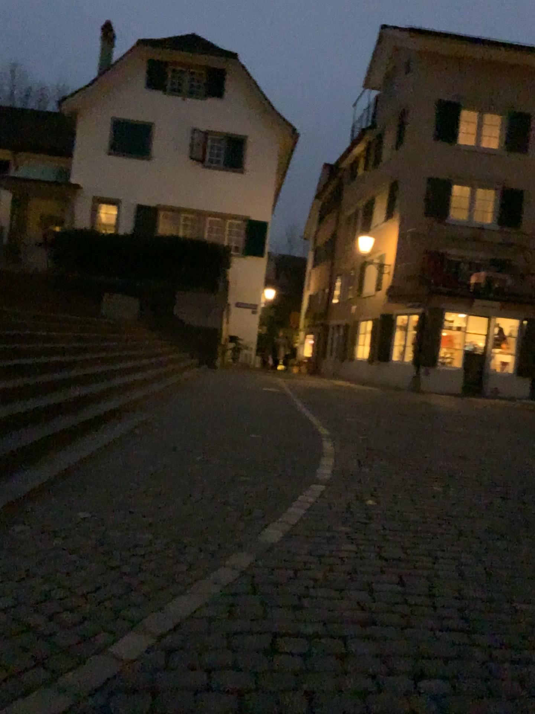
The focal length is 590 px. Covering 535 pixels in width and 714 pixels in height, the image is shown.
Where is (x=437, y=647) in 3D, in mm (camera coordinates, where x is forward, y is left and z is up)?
(2619, -753, -1310)

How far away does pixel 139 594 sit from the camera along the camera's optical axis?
285 centimetres

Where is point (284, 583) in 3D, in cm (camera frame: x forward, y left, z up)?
(316, -9, -124)

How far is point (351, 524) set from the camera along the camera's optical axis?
4242 millimetres

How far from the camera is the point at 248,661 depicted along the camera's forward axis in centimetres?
239

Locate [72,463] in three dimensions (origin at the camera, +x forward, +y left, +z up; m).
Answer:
(4.78, 1.56, -0.91)

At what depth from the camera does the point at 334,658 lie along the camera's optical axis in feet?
8.07

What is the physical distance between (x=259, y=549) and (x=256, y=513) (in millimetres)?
700

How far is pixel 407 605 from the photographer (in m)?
3.00

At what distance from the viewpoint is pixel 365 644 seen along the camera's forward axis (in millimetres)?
2588

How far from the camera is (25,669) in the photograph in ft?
7.17

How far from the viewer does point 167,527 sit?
3766 mm

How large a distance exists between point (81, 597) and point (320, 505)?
2.32 metres

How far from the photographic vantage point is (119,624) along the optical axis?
2.57m
